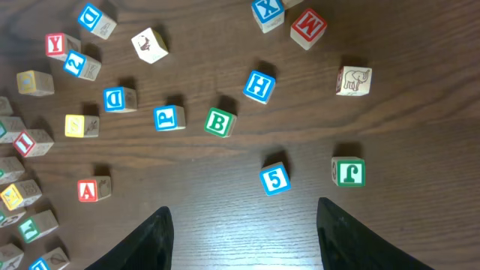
Sweeping the yellow block at pixel (73, 120) away from the blue-edged block at pixel (260, 82) means moving it which way in the image, left or right?
left
In a horizontally flipped copy of this photo, is the green block at pixel (220, 119) to the left or right of the yellow block at pixel (73, 120)?
left
